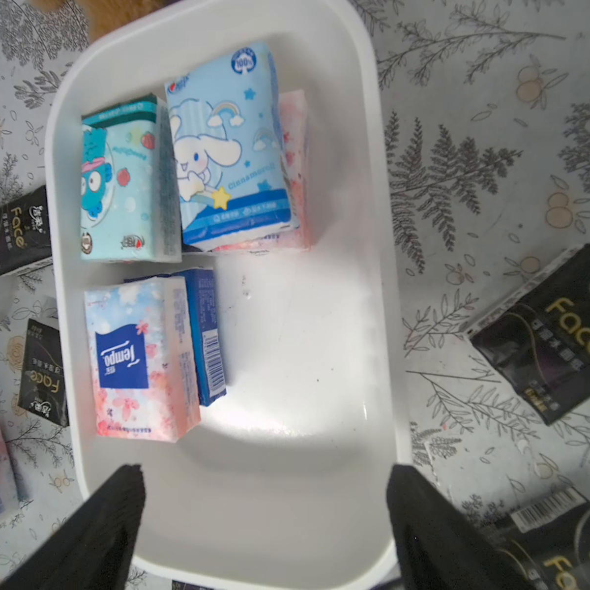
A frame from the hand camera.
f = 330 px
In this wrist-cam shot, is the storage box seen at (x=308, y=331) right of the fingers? yes
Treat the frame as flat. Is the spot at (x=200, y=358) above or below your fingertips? above
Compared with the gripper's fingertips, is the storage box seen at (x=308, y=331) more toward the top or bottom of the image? top
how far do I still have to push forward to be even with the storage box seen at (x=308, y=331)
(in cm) about 10.3 cm
